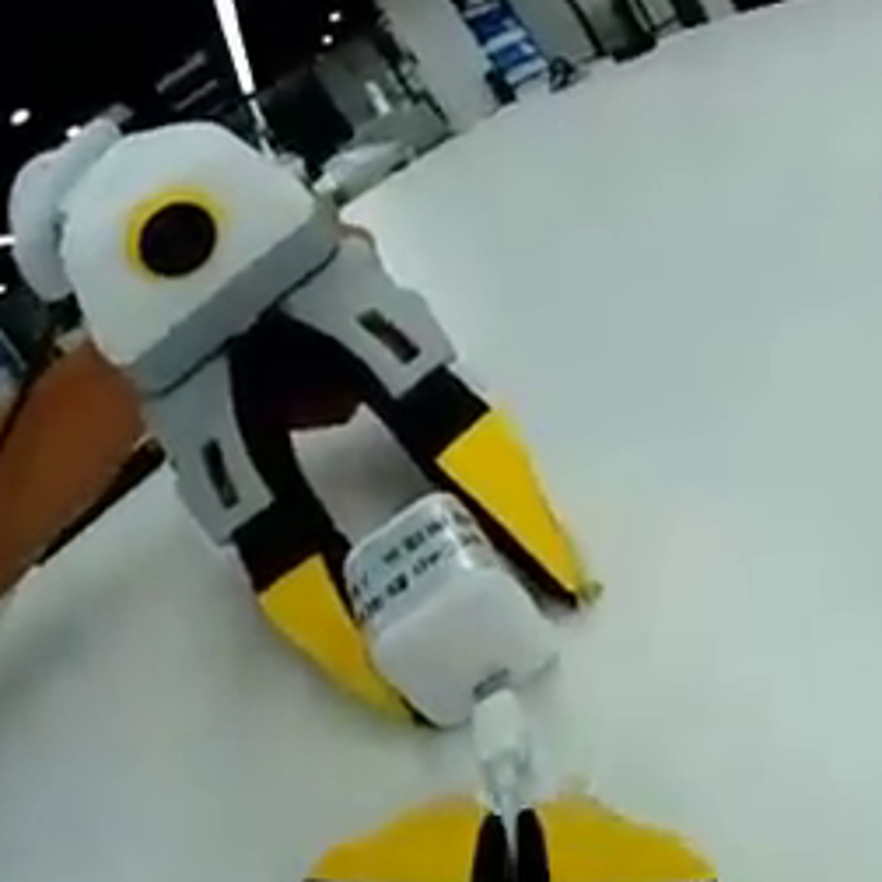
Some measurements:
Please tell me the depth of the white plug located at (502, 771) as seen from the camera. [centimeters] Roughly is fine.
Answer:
I'd say 13 cm.
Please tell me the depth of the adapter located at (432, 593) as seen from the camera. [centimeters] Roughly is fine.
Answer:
I'd say 15 cm.
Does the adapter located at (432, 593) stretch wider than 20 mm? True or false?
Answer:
True.
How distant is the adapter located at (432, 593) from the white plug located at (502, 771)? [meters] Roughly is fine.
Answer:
Looks like 0.04 m.
